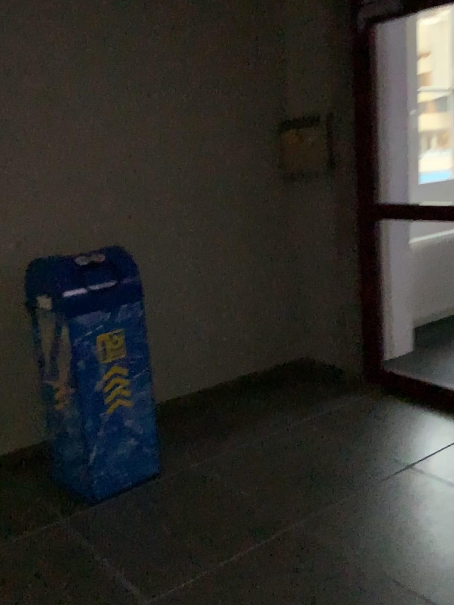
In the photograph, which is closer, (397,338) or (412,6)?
(412,6)

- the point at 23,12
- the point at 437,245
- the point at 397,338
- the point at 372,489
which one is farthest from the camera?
the point at 437,245

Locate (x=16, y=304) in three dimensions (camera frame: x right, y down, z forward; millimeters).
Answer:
(-1036, 10, 3317)

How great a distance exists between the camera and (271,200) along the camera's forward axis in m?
4.19

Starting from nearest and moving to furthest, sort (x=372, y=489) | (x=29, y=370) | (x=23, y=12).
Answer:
(x=372, y=489) < (x=23, y=12) < (x=29, y=370)

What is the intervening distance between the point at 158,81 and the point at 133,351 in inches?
61.4

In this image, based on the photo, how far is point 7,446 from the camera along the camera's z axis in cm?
338

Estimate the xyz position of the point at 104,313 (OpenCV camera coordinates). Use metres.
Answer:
(-0.52, 0.05, 2.85)

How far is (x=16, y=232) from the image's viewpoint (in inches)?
129

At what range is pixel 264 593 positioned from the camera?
224 cm

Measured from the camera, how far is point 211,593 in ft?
7.43

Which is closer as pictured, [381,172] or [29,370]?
[29,370]

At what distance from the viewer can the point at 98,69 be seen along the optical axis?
339cm

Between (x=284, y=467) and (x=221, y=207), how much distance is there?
1619mm

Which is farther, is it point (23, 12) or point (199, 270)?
point (199, 270)

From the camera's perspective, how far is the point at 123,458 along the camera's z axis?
298cm

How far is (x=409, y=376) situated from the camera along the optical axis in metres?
3.91

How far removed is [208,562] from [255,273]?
209 centimetres

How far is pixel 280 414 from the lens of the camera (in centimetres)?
372

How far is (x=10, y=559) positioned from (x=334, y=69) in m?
3.09

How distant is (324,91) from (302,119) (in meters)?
0.21

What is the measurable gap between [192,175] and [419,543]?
2.31 metres

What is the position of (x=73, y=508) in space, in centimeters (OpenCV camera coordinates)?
(-66, 89, 290)
